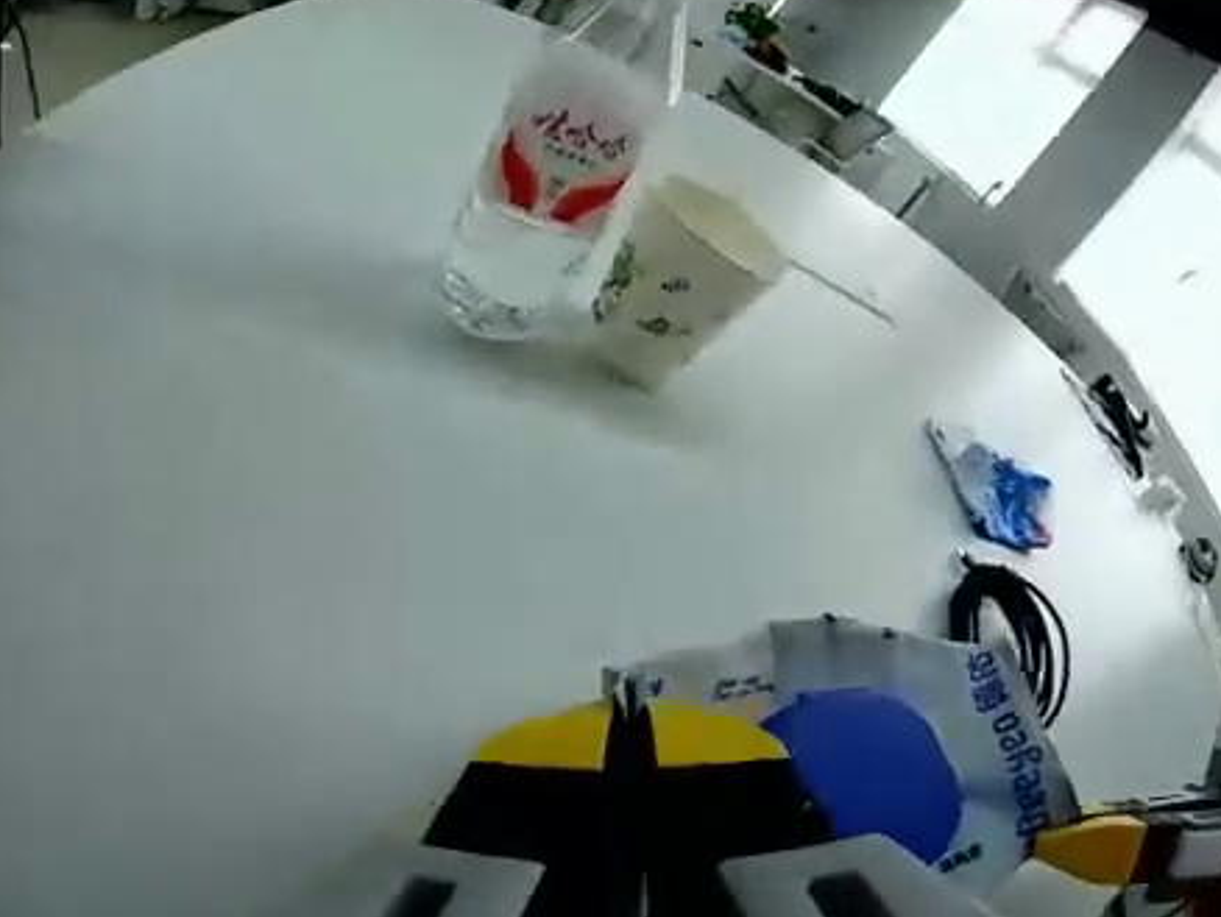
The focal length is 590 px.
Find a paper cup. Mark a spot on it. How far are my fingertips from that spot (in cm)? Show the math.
Where the fingertips would meet: at (619, 668), depth ≈ 12.4 cm
Paper cup: at (689, 266), depth ≈ 22.2 cm
Forward = object depth - fingertip depth = 22.2 - 12.4 = 9.8 cm
Right of the fingertips ≈ 2.6 cm
Down from the fingertips ≈ -11.9 cm
Straight-line distance = √(forward² + right² + down²) = √(9.8² + 2.6² + (-11.9)²) = 15.6 cm
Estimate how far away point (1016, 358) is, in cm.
86.1
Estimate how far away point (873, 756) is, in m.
0.149
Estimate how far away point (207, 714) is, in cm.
10.7
